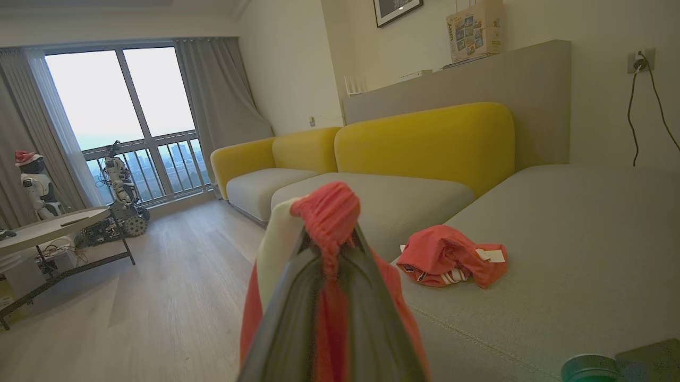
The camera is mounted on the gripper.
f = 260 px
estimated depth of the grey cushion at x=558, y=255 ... 0.51 m.
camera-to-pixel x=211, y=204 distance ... 3.17 m.
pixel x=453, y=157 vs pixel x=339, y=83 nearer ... Pixel x=453, y=157.
